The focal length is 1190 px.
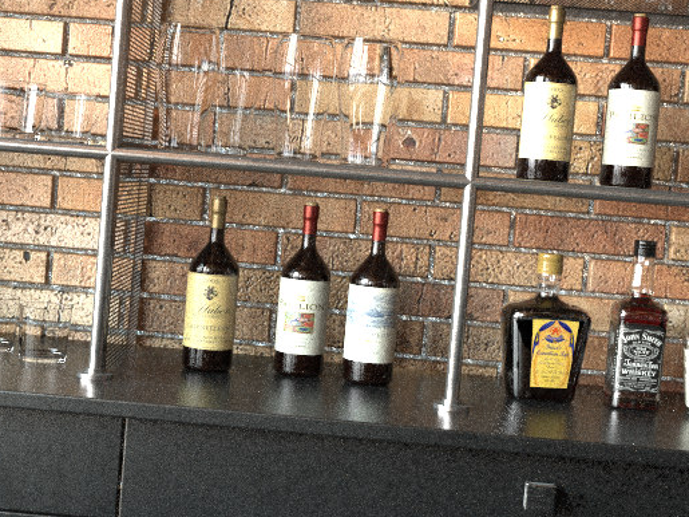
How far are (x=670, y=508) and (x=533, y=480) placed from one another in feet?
0.67

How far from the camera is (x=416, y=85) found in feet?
7.28

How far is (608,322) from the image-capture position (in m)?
2.24

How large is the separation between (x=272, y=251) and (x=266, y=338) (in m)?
0.16

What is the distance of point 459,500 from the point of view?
1764mm

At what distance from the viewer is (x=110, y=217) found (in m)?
1.84

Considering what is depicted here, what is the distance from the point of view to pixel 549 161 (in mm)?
1981

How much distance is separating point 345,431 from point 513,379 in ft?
1.32

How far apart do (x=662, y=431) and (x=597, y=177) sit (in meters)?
0.57

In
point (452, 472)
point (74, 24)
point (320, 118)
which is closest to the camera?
point (452, 472)

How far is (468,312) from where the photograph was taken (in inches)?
87.9

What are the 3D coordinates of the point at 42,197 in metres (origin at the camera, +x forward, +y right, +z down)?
(2.20, -0.57, -0.11)

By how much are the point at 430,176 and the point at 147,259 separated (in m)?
0.64

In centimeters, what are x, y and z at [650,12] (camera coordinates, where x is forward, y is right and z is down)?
(218, 56, -45)

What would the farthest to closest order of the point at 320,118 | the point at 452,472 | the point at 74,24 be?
1. the point at 74,24
2. the point at 320,118
3. the point at 452,472

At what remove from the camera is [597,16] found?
2.19 m

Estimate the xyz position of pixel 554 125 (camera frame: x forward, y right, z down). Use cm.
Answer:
(198, 35, -22)

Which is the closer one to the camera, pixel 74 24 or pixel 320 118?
pixel 320 118

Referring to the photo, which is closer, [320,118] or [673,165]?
[320,118]

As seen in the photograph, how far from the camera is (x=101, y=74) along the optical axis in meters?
2.19

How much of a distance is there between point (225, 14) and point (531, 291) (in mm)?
771

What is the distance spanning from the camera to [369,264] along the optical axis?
201 centimetres

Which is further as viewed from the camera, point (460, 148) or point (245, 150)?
point (460, 148)
